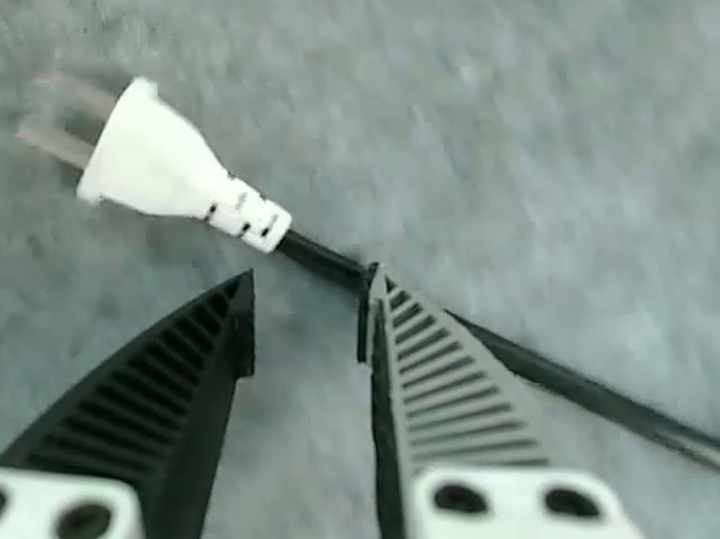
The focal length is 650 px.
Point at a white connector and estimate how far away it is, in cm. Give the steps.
Position in the image: (151, 162)
Endpoints: (119, 202), (193, 125)
Apparent span = √((193 - 119)² + (202 - 125)²) = 107 px
Physical span ≈ 2.0 cm
Depth = focal length × physical span / apparent span = 650 × 2.0 / 107 = 12.1 cm
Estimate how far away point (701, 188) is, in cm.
11.4
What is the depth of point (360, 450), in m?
0.123
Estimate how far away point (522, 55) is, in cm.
11.9
